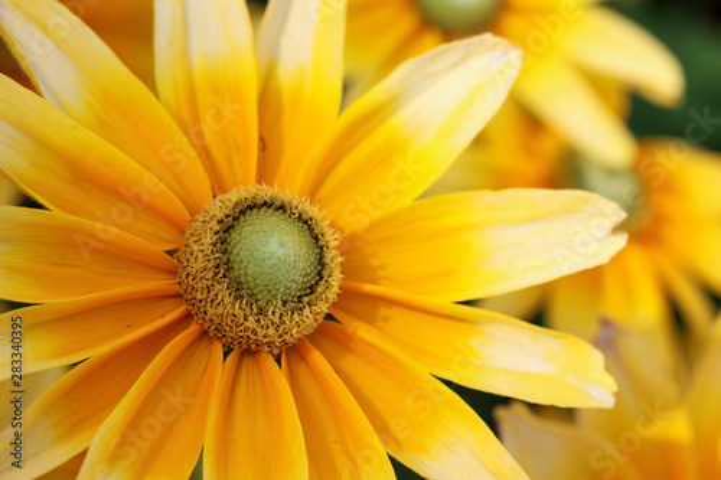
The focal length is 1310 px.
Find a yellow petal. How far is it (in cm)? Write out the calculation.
Location: (485, 241)
Edge pixels: (343, 261), (623, 215)
Span in the image = sqrt((623 - 343)^2 + (261 - 215)^2) = 284 px
Real span: about 3.9 cm
Distance = focal length * real span / span in the image = 1310 * 3.9 / 284 = 18.0 cm
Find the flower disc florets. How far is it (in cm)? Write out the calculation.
Location: (258, 268)
Edge pixels: (245, 188), (273, 353)
Span in the image = sqrt((273 - 245)^2 + (353 - 188)^2) = 167 px
Real span: about 2.2 cm
Distance = focal length * real span / span in the image = 1310 * 2.2 / 167 = 17.3 cm
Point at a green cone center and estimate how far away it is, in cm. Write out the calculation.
Location: (273, 255)
Edge pixels: (238, 218), (309, 294)
Span in the image = sqrt((309 - 238)^2 + (294 - 218)^2) = 104 px
Real span: about 1.4 cm
Distance = focal length * real span / span in the image = 1310 * 1.4 / 104 = 17.6 cm
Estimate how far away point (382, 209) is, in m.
0.182
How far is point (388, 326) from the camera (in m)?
0.180
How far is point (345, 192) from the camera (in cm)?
18.3
